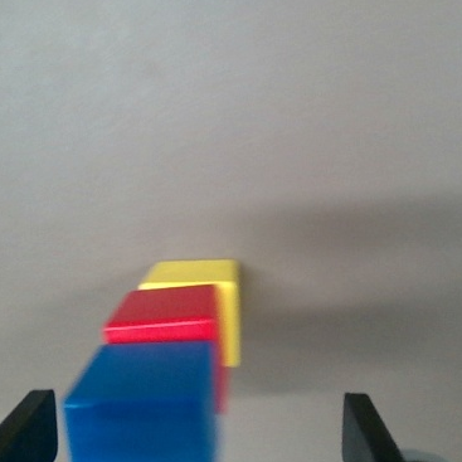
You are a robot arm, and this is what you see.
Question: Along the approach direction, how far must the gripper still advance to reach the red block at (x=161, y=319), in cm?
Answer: 5.3

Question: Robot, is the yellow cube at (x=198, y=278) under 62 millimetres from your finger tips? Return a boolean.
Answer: False

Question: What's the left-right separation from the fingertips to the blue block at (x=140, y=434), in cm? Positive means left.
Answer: +2.2

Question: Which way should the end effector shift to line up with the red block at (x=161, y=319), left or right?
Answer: left

